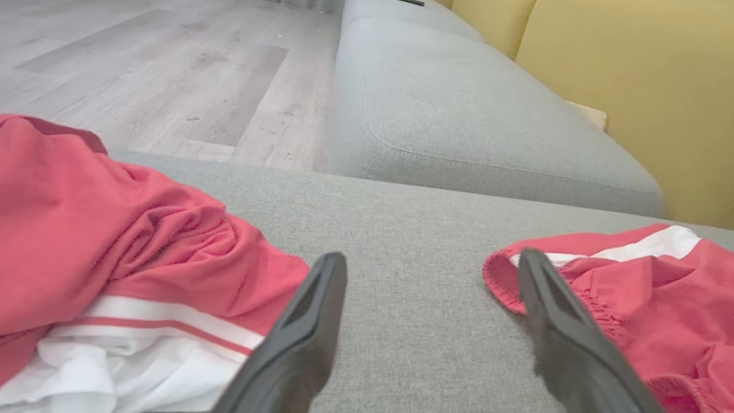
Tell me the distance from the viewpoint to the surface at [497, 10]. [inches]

71.3 inches

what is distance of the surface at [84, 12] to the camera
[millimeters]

2151 millimeters

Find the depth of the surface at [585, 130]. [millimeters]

798 millimeters

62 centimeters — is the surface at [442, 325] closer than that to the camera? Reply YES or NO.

YES

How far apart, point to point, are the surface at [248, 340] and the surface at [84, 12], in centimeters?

246.2 centimeters

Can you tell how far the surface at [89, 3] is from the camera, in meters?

2.340 meters

